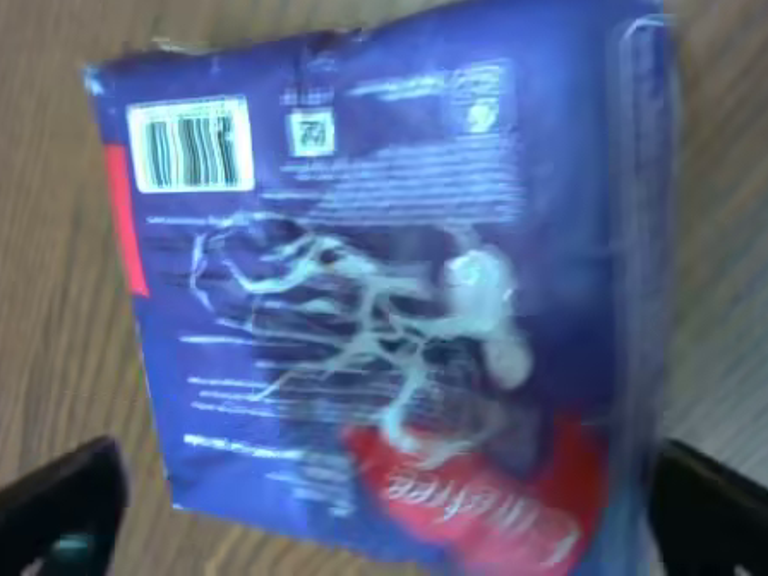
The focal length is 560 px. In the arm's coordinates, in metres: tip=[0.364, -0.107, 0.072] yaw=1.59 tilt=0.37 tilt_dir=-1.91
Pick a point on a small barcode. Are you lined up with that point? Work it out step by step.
Small barcode: pixel (189, 132)
Where the gripper would land: (478, 305)
Offset right in the picture ≈ -0.068 m
Offset up in the picture ≈ 0.051 m
Picture right, in the arm's axes = (cos(yaw), sin(yaw)) = (cos(1.59), sin(1.59)) = (-0.019, 1.000)
Picture up, in the arm's axes = (-sin(yaw), cos(yaw)) = (-1.000, -0.019)
Move = offset right · picture right + offset up · picture up = -0.068 · (-0.019, 1.000) + 0.051 · (-1.000, -0.019) = (-0.050, -0.069) m
New position = tip + move = (0.364, -0.107) + (-0.050, -0.069) = (0.314, -0.176) m
Length of the move = √((-0.050)² + (-0.069)²) = 0.085 m
Lined up (within 0.02 m)? 0.085 ≥ 0.02, so no
